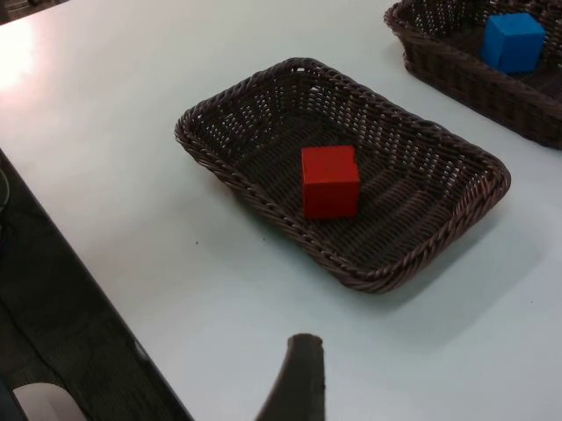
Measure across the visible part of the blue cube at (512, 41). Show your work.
Physical span ≈ 6.5 cm
Opposite edges: (485, 34), (541, 49)
Apparent span = √((541 − 485)² + (49 − 34)²) = 58 px
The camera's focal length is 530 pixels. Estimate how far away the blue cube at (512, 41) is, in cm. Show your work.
Distance = focal length × physical span ÷ apparent span = 530 × 6.5 ÷ 58 = 59.4 cm
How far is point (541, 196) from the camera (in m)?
0.534
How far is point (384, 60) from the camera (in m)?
0.713
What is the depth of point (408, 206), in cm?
51.5
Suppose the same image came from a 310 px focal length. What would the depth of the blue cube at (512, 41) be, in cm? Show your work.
Distance = focal length × physical span ÷ apparent span = 310 × 6.5 ÷ 58 = 34.7 cm
